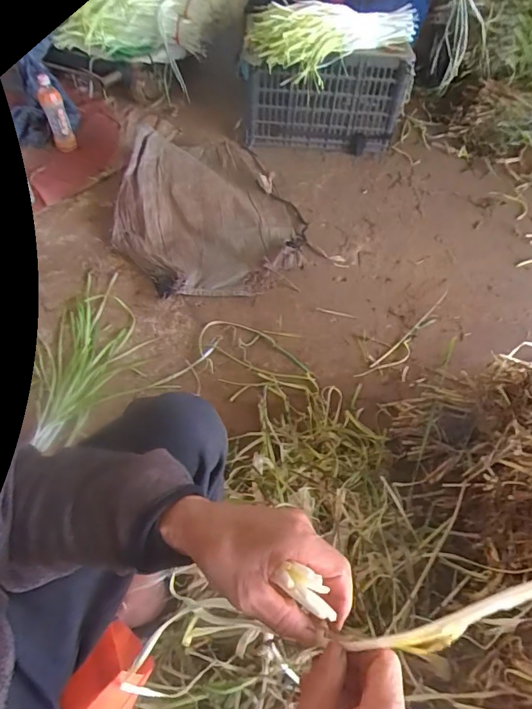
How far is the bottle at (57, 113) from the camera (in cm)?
141.5
